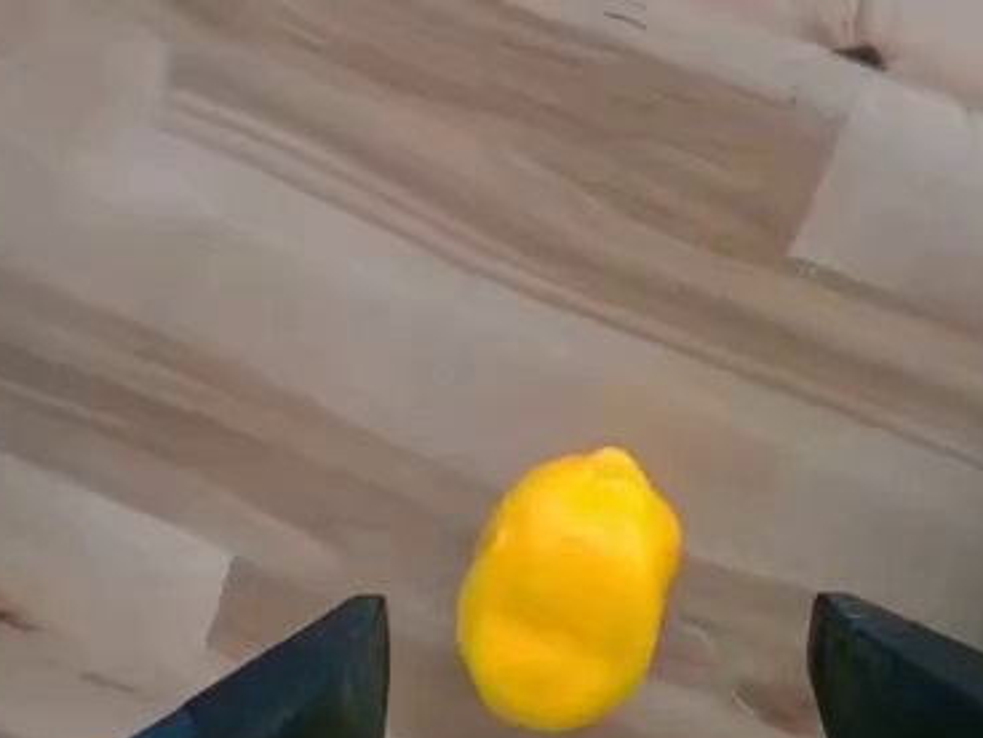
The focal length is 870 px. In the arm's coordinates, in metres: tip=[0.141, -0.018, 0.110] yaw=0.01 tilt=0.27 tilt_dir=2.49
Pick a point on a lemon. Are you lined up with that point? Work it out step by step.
Lemon: at (572, 589)
Spot straight below the gripper: (675, 464)
Error right in the picture ≈ -0.018 m
Error up in the picture ≈ -0.021 m
Picture right, in the arm's axes = (cos(yaw), sin(yaw)) = (cos(0.01), sin(0.01)) = (1.000, 0.010)
Picture up, in the arm's axes = (-sin(yaw), cos(yaw)) = (-0.010, 1.000)
Move = error right · picture right + error up · picture up = -0.018 · (1.000, 0.010) + (-0.021) · (-0.010, 1.000) = (-0.018, -0.021) m
Target = tip + move = (0.141, -0.018) + (-0.018, -0.021) = (0.123, -0.039) m
Length of the move = √((-0.018)² + (-0.021)²) = 0.028 m
Lined up (within 0.02 m)? 0.028 ≥ 0.02, so no
